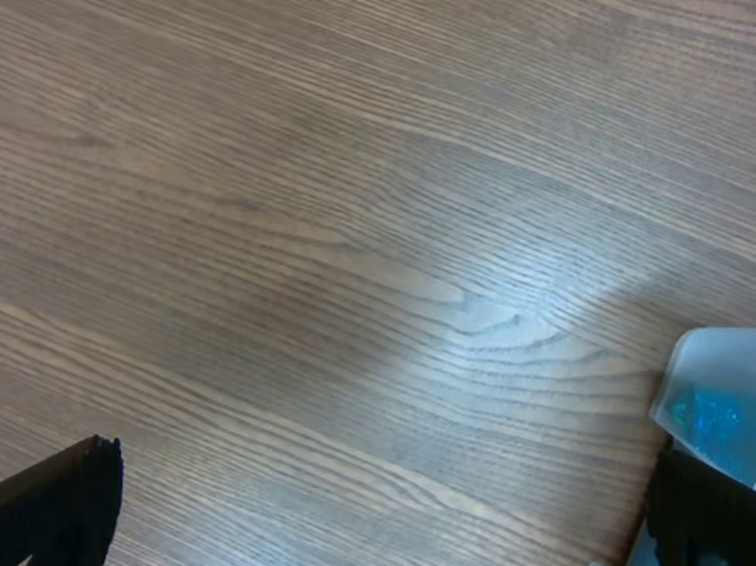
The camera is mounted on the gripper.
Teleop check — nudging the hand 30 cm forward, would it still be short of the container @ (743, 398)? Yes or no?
No.
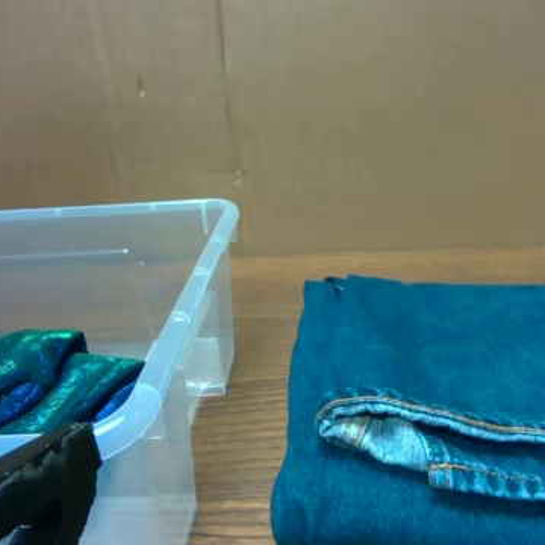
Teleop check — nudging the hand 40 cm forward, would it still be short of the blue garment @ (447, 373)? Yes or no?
No.
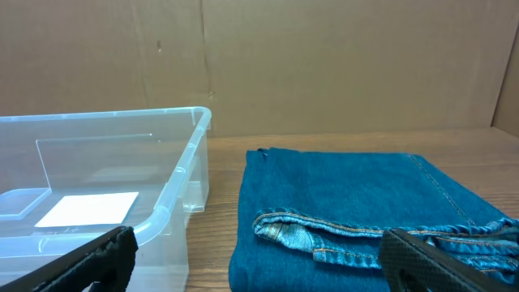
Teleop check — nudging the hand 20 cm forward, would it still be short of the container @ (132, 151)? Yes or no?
Yes.
